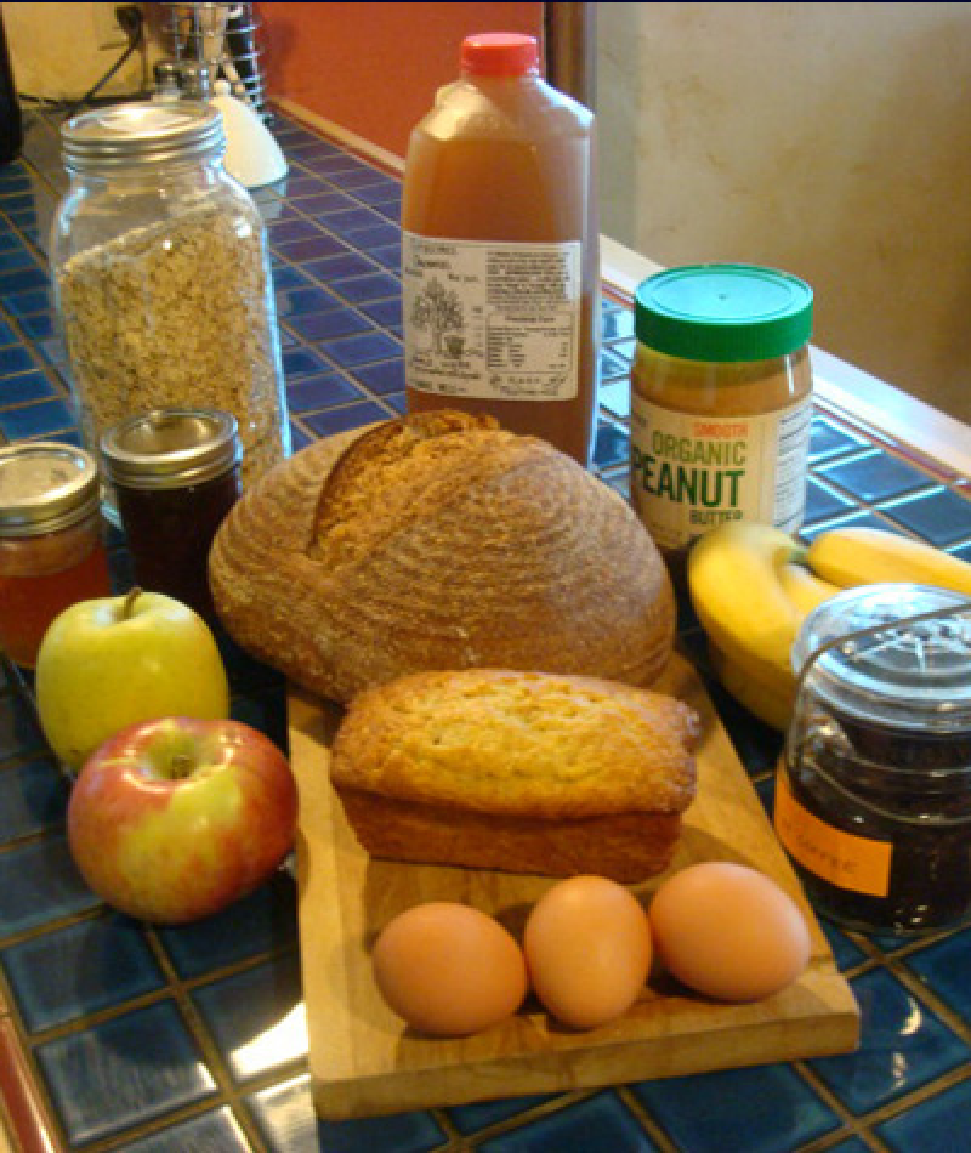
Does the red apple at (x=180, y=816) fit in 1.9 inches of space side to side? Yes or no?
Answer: No
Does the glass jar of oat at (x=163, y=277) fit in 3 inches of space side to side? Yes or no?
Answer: No
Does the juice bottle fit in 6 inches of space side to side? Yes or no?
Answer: Yes
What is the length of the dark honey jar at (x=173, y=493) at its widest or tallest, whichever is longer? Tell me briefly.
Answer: Physically, the dark honey jar at (x=173, y=493) is about 3.5 inches in length.
